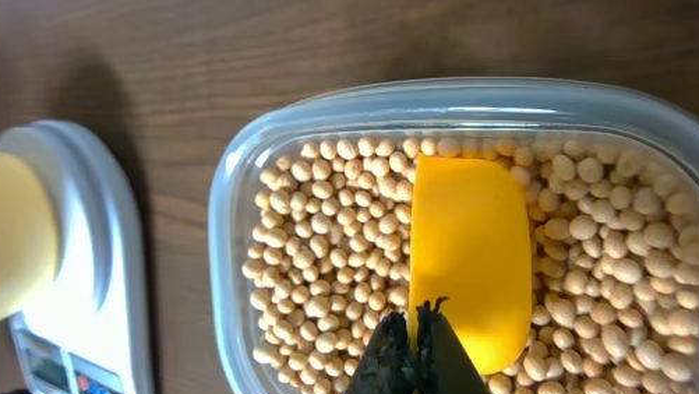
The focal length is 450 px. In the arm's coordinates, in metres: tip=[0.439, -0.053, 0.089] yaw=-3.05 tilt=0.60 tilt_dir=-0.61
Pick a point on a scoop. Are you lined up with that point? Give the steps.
Scoop: at (469, 239)
Spot straight below the gripper: (514, 268)
Offset right in the image ≈ 0.006 m, ignoring height (the point only appears left of the landing spot because of the viewpoint)
Offset up in the image ≈ 0.023 m
Image right, in the arm's axes = (cos(yaw), sin(yaw)) = (cos(-3.05), sin(-3.05)) = (-0.996, -0.091)
Image up, in the arm's axes = (-sin(yaw), cos(yaw)) = (0.091, -0.996)
Move = offset right * image right + offset up * image up = 0.006 * (-0.996, -0.091) + 0.023 * (0.091, -0.996) = (-0.004, -0.023) m
Target = tip + move = (0.439, -0.053) + (-0.004, -0.023) = (0.435, -0.076) m
Length of the move = sqrt((-0.004)^2 + (-0.023)^2) = 0.023 m
Lined up (within 0.02 m)? 0.023 >= 0.02, so no
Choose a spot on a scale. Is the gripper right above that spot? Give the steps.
Scale: at (78, 327)
Spot straight below the gripper: (514, 268)
Offset right in the image ≈ -0.286 m
Offset up in the image ≈ -0.067 m
Image right, in the arm's axes = (cos(yaw), sin(yaw)) = (cos(-3.05), sin(-3.05)) = (-0.996, -0.091)
Image up, in the arm's axes = (-sin(yaw), cos(yaw)) = (0.091, -0.996)
Move = offset right * image right + offset up * image up = -0.286 * (-0.996, -0.091) + (-0.067) * (0.091, -0.996) = (0.279, 0.093) m
Target = tip + move = (0.439, -0.053) + (0.279, 0.093) = (0.718, 0.040) m
Length of the move = sqrt(0.279^2 + 0.093^2) = 0.294 m
Lined up (within 0.02 m)? 0.294 >= 0.02, so no
